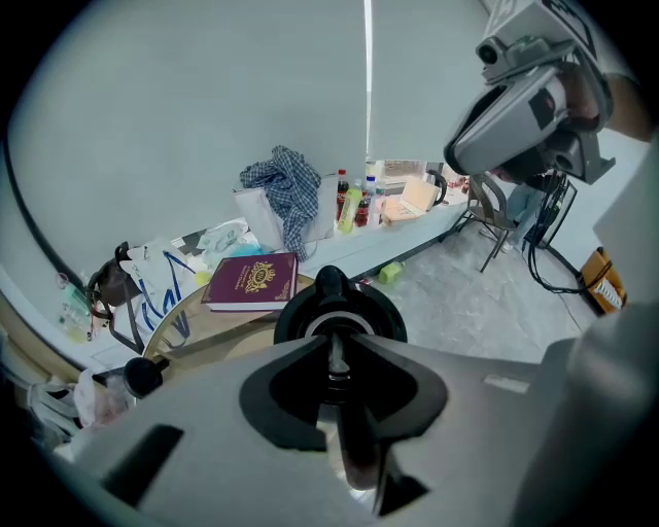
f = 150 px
Q1. Quick one: depth of the maroon book at <253, 284>? In centimeters, please.
A1. 34.1 centimetres

Q2. In terms of depth, which comes first from the camera: point <282, 187> or point <261, 277>?
A2. point <261, 277>

Q3. How far is point <202, 269> from me, looking through this camera? In centimeters, please.
A3. 50.1 centimetres

Q4. Which is farther away in this picture, point <406, 236> or point <223, 286>?
A4. point <406, 236>

Q5. Is point <309, 189> nearer the camera than point <316, 240>, or is it the reverse?
A5. point <309, 189>

Q6. Give an estimate of the distance between the maroon book at <253, 284> and point <202, 269>. In centimeters, please.
A6. 36.2 centimetres

Q7. Please compute the straight-line distance between point <309, 189> and point <223, 286>. In centimeters, please.
A7. 35.3 centimetres

